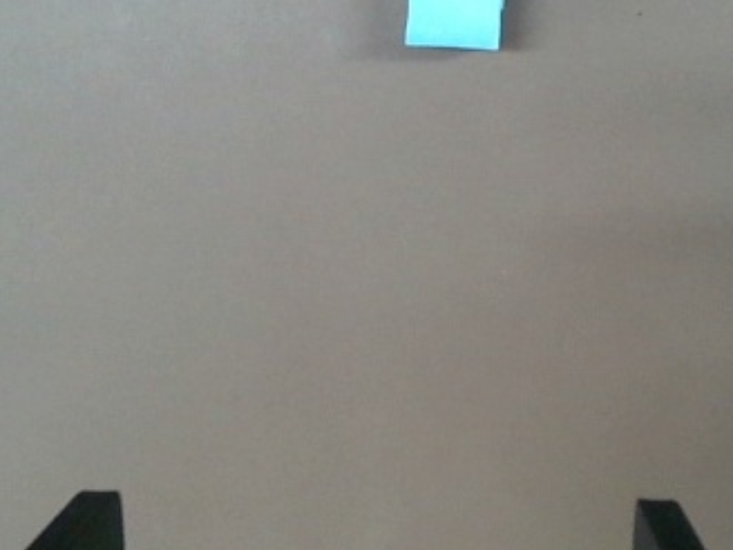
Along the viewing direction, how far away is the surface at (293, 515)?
70.5 cm
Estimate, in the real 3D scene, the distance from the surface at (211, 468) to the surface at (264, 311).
13.9 cm
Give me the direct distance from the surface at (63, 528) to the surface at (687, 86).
53.6 cm
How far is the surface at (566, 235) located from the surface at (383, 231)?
13.2 cm
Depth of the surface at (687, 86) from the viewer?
57.4 cm
